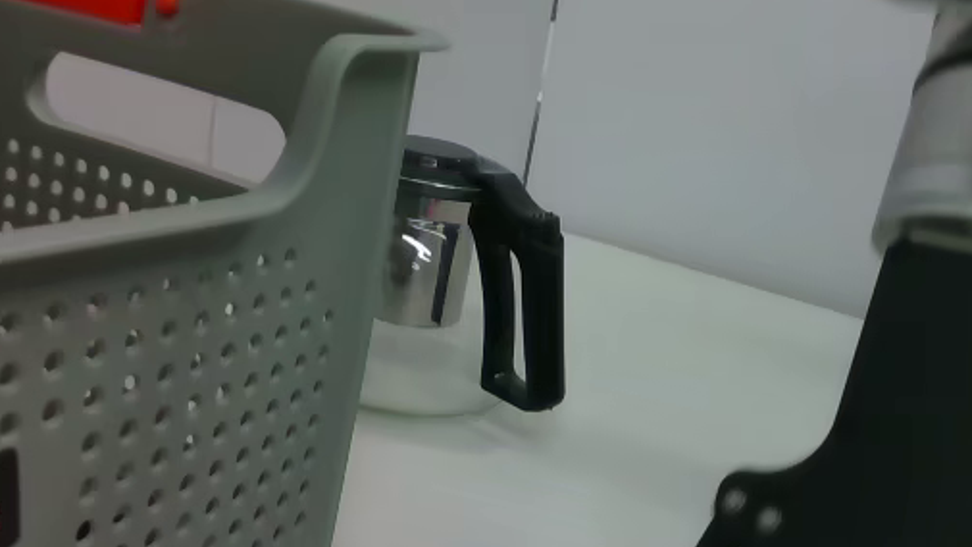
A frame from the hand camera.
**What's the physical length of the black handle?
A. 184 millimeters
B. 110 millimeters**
B. 110 millimeters

